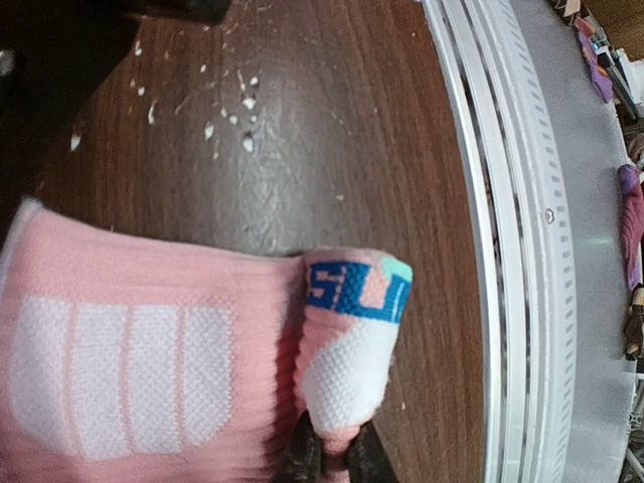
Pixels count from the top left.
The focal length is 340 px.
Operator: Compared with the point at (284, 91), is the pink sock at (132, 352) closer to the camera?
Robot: Yes.
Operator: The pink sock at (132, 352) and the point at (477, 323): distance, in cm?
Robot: 14.4
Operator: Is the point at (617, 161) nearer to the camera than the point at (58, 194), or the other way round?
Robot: point at (58, 194)
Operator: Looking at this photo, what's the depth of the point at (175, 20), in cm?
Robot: 8.7
